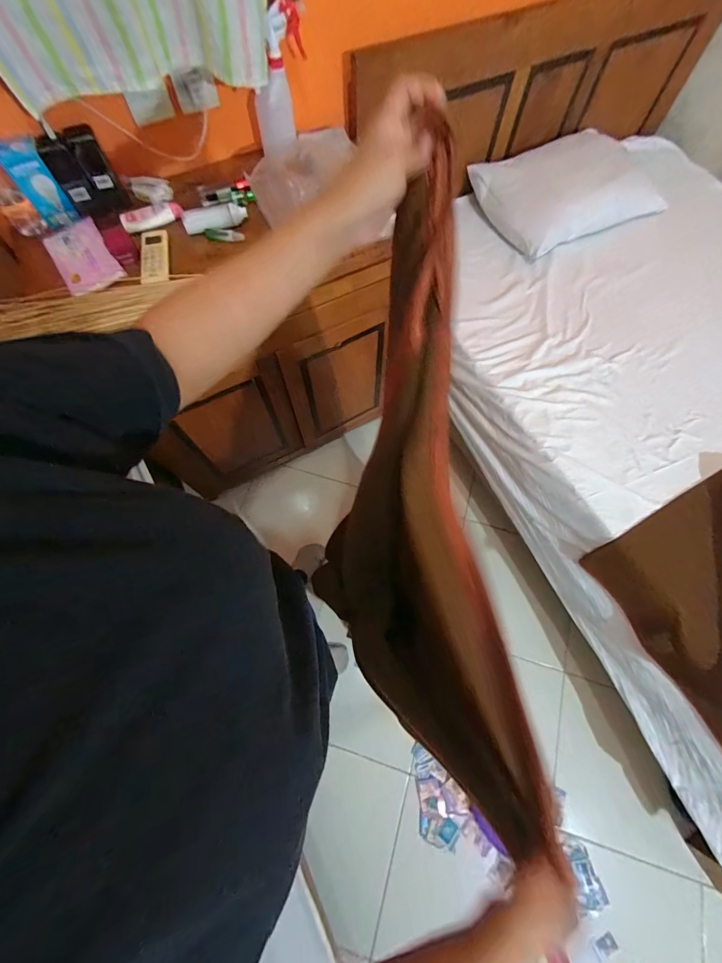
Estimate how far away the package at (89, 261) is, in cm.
74.7
